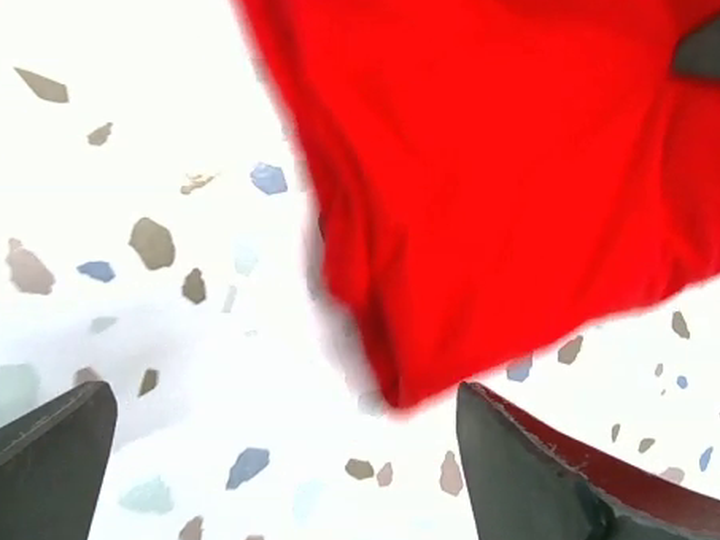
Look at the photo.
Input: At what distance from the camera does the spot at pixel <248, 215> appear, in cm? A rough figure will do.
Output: 23 centimeters
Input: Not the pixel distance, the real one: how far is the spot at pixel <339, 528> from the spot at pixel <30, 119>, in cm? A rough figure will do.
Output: 19 centimeters
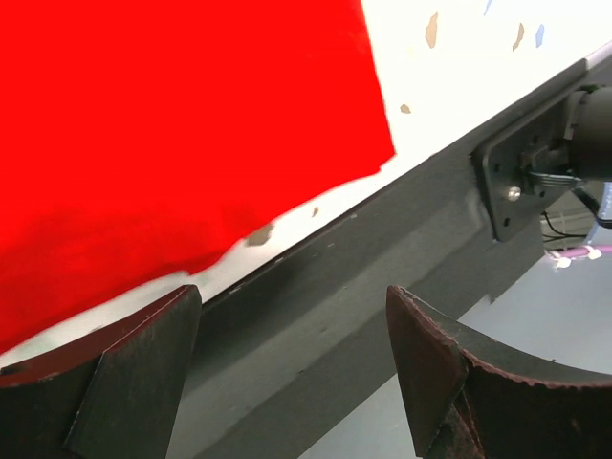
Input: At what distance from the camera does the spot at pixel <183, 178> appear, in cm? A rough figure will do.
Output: 15 centimeters
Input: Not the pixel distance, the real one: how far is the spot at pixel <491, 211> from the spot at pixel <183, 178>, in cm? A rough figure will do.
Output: 19 centimeters
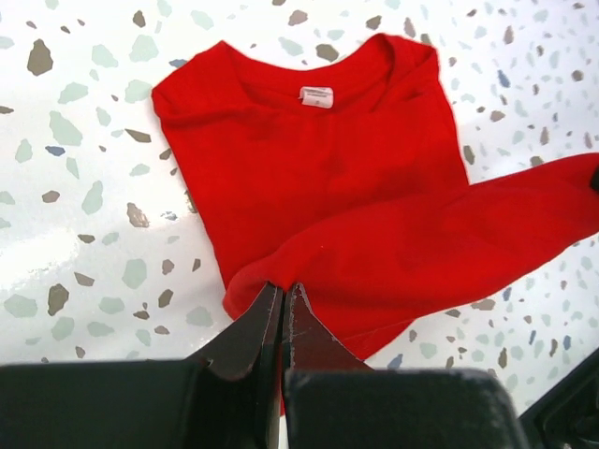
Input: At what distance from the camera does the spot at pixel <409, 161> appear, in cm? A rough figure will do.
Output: 33 centimeters
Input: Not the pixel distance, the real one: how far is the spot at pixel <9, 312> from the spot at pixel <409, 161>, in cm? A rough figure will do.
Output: 32 centimeters
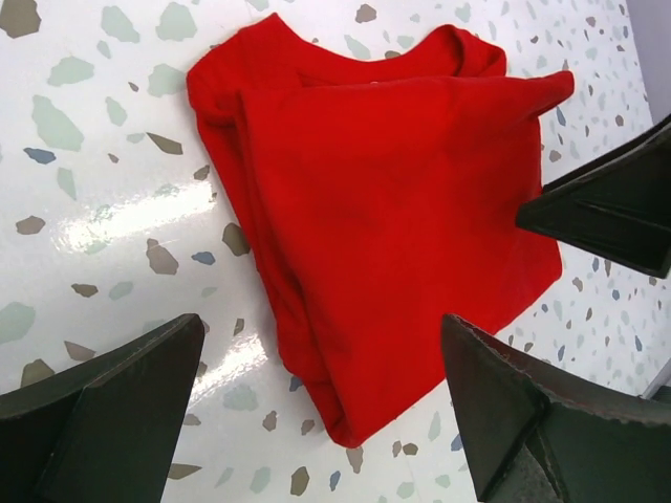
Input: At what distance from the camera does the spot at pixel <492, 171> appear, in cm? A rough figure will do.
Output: 28 centimeters
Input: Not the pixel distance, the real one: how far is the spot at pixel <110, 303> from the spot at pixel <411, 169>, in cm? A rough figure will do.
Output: 17 centimeters
